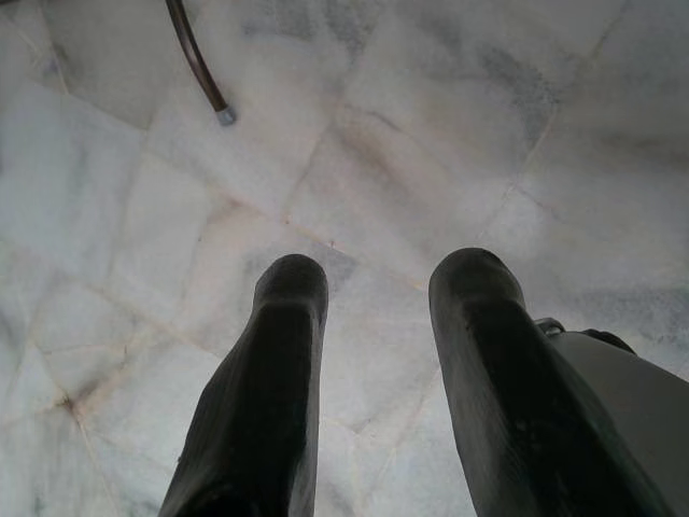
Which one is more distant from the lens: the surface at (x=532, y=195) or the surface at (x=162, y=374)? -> the surface at (x=162, y=374)
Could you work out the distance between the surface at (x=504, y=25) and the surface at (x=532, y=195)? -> 22.4 cm
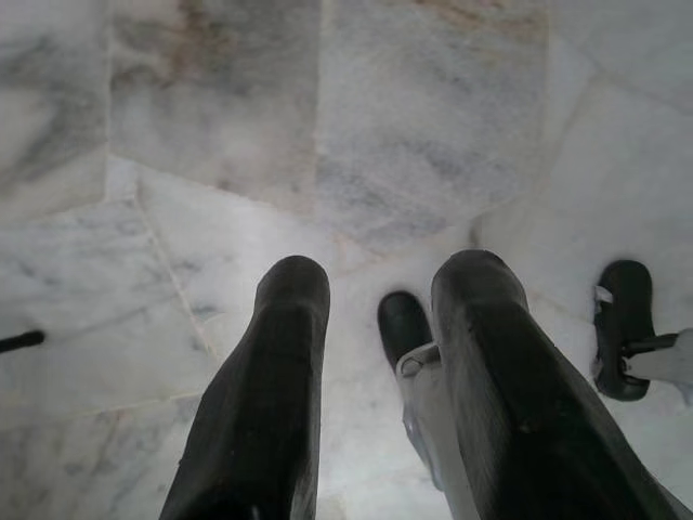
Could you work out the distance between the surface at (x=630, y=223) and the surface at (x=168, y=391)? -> 69.5 cm
